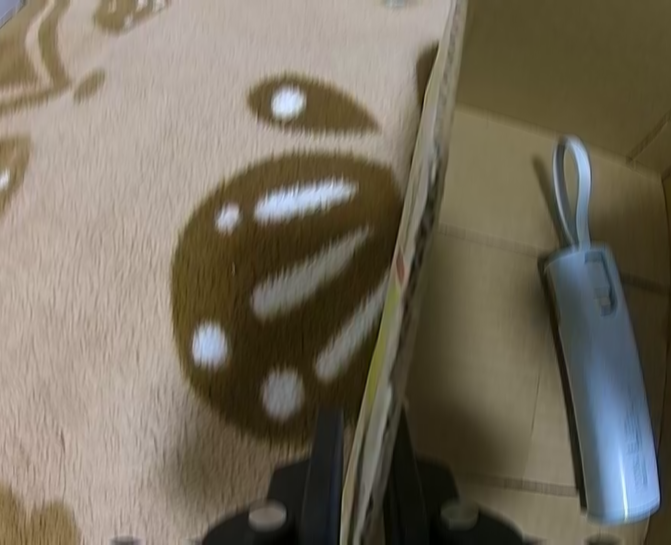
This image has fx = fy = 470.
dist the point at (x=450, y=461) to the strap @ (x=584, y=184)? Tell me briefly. approx 0.123 m
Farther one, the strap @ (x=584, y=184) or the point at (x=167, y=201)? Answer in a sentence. I think the point at (x=167, y=201).
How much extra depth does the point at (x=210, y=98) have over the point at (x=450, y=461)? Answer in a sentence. The gap is 0.060 m.
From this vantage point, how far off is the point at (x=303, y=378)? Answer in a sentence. It's 0.178 m away.
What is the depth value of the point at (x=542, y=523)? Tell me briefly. 0.158 m or so.
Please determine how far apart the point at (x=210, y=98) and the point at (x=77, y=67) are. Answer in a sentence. That's roughly 0.113 m.
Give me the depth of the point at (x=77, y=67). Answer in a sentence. I'd estimate 0.252 m.
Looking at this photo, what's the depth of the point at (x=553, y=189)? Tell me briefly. Estimated at 0.208 m.
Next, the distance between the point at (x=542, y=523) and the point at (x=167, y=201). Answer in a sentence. They're about 0.213 m apart.
